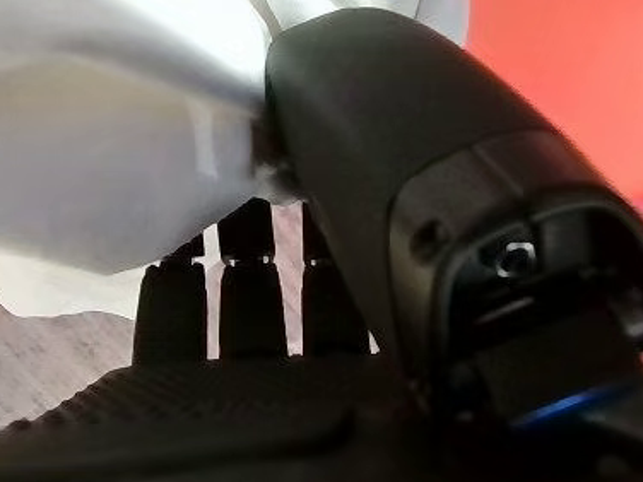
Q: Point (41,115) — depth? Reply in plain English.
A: 0.084 m, roughly.
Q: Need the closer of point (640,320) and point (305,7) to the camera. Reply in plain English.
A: Point (640,320), by the look of it.
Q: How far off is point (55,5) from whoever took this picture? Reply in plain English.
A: The camera is 0.076 m from point (55,5).
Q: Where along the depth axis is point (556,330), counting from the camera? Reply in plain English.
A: 0.060 m, roughly.
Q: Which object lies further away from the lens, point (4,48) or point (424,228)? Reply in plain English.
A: Point (4,48) is farther.
